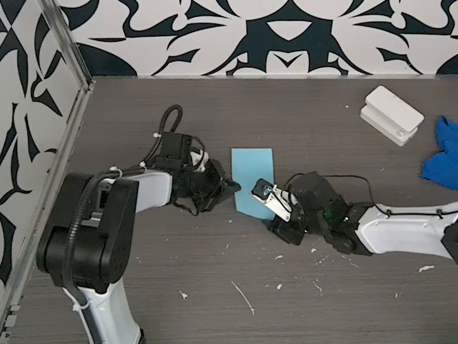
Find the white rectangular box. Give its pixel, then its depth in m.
(392, 117), 1.071 m
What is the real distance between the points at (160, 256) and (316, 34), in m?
0.691
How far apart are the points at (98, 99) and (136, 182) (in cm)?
77.4
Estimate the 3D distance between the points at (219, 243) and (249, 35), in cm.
56.4
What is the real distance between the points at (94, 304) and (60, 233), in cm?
10.8
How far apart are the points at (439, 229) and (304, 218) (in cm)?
29.4
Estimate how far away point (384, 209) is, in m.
0.660
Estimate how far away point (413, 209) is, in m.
0.609
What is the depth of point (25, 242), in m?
0.978
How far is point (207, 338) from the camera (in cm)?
80.6
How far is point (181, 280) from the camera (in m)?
0.879
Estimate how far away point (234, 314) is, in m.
0.839
